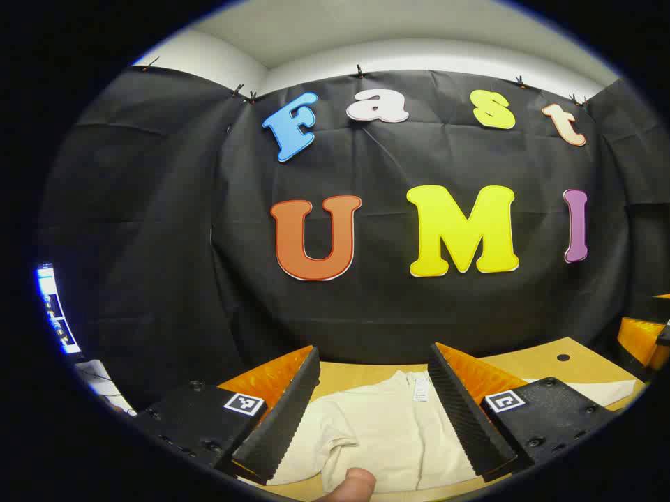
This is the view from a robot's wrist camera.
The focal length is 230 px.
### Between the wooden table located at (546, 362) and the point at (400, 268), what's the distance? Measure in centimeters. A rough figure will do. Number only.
62

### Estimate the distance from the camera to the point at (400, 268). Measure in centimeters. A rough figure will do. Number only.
61

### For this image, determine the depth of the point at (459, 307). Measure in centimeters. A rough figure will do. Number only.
56

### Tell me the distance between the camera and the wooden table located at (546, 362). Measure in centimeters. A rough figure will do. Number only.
37

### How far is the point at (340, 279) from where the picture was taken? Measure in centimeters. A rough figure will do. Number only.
68

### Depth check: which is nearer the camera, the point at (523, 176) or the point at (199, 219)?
point at (523, 176)

